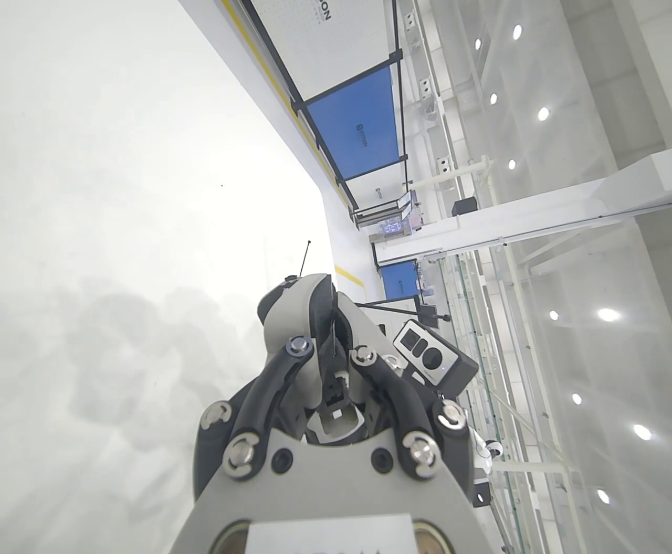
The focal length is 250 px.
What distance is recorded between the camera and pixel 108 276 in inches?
6.70

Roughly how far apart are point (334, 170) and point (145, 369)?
3169 mm

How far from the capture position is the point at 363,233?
4.06 meters

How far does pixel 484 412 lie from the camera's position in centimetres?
441.6

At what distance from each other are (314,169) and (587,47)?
306.0cm

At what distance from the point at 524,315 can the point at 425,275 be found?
162.6 centimetres

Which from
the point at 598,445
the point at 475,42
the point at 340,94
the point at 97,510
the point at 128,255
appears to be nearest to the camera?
the point at 97,510

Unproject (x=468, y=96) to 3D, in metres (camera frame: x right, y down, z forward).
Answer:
(2.298, -3.325, 3.955)

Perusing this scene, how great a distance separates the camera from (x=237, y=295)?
0.29m

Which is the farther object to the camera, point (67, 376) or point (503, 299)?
point (503, 299)

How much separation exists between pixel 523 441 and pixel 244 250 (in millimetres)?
5660

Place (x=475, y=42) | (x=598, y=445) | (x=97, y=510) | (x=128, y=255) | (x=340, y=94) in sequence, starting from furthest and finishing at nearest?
(x=475, y=42), (x=598, y=445), (x=340, y=94), (x=128, y=255), (x=97, y=510)

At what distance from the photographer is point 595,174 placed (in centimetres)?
247.7

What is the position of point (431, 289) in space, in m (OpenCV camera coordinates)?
(1.899, -0.057, 4.530)

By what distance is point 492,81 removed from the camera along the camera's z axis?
3543mm

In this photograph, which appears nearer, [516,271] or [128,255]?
[128,255]

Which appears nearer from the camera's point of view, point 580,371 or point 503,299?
point 580,371

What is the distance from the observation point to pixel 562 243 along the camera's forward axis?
10.443ft

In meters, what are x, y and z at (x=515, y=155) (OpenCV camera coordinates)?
(2.697, -2.029, 3.448)

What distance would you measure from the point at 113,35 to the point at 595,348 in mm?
4418

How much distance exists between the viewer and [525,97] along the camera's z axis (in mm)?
3081

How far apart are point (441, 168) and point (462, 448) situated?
15.960ft

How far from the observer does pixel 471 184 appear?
4051 millimetres
